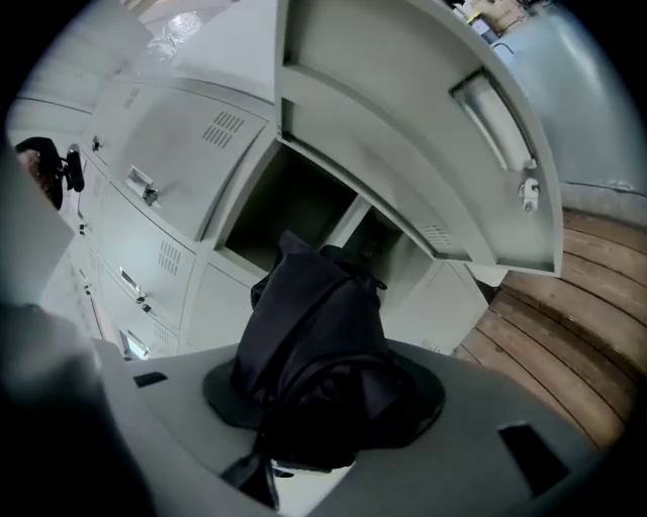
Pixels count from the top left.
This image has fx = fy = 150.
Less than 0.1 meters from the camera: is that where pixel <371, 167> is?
no
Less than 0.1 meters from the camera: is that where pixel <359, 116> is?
no
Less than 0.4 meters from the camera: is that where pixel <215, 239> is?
yes
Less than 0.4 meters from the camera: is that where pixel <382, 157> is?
yes
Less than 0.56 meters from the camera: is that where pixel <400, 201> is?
yes
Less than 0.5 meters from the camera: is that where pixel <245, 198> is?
yes
